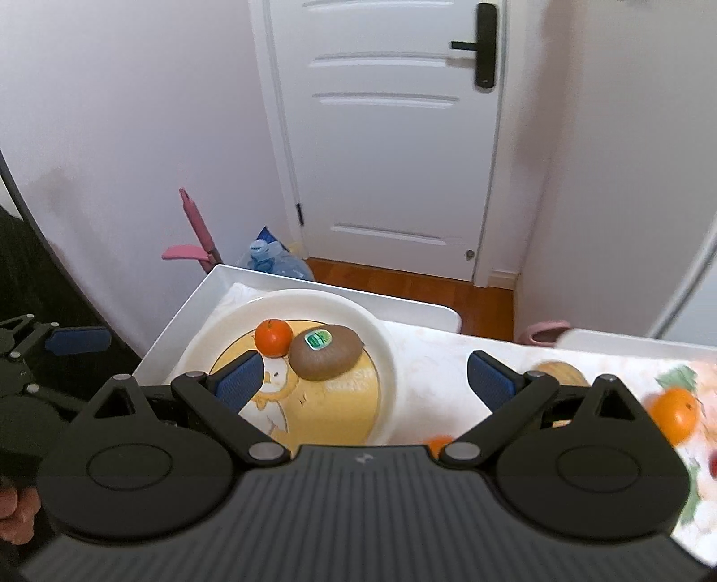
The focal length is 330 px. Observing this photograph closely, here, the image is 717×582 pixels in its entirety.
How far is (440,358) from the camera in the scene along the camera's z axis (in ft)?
0.982

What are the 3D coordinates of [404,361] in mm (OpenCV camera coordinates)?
(38, 80, 301)

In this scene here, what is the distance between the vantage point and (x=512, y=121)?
0.903 metres

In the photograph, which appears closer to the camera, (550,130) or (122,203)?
(122,203)

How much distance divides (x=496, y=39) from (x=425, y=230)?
77.6 cm

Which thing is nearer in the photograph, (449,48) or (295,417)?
(295,417)

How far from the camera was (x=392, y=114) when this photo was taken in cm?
102.1

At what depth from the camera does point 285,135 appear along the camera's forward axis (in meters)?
1.181

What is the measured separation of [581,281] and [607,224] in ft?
0.517

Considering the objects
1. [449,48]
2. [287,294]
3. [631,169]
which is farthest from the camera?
[449,48]

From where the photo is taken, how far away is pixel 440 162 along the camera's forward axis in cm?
108.9

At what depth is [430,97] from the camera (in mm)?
942

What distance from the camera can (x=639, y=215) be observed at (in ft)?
1.275

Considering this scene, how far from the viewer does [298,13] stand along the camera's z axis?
0.837 meters

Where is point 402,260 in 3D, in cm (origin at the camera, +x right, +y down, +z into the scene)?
(17.1, -6.1, 144.9)

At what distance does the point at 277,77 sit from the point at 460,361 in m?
1.142

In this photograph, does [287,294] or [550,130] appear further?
[550,130]

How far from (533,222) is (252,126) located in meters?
1.083

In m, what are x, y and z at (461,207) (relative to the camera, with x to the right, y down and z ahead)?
(0.363, -0.248, 1.182)

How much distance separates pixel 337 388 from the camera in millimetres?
280

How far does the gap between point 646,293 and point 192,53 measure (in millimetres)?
1152

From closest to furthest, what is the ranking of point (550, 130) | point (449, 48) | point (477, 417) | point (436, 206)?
point (477, 417)
point (449, 48)
point (550, 130)
point (436, 206)

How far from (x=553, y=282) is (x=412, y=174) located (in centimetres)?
61.2
